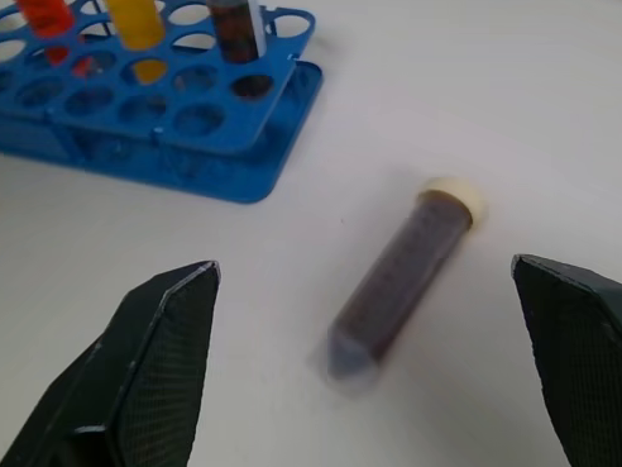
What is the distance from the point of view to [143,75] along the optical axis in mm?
318

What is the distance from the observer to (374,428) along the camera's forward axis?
0.679 ft

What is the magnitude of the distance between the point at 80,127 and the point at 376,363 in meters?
0.210

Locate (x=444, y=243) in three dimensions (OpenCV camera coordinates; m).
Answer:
(0.065, 0.005, 0.241)

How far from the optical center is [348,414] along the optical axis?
0.212 metres

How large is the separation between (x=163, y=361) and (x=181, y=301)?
0.038 feet

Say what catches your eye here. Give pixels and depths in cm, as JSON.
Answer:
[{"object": "brown tube", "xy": [402, 282], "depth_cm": 22.9}]

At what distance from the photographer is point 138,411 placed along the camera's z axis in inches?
2.48

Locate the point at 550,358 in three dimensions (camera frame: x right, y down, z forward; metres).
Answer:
(0.042, 0.022, 0.086)

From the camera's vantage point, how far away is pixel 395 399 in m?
0.213

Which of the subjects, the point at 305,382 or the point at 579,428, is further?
the point at 305,382

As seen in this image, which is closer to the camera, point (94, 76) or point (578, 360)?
point (578, 360)

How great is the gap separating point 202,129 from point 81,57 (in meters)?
0.109

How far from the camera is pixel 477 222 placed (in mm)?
264

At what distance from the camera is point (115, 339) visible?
68 millimetres

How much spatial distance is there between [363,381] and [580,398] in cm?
15.2

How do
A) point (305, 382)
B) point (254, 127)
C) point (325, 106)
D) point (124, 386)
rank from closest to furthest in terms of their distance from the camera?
point (124, 386), point (305, 382), point (254, 127), point (325, 106)

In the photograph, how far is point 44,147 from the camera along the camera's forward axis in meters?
0.324
